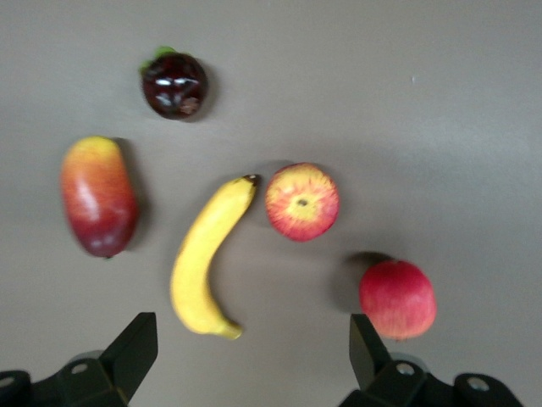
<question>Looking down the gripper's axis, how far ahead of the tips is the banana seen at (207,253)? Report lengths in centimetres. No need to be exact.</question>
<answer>Roughly 17 centimetres ahead of the tips.</answer>
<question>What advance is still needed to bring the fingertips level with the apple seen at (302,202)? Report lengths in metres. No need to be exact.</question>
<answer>Roughly 0.14 metres.</answer>
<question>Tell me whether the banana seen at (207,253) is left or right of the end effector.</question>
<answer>Left, no doubt.</answer>
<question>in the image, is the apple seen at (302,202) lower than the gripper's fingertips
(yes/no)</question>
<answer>No.</answer>
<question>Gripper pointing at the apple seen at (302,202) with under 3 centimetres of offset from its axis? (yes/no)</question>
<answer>No.</answer>
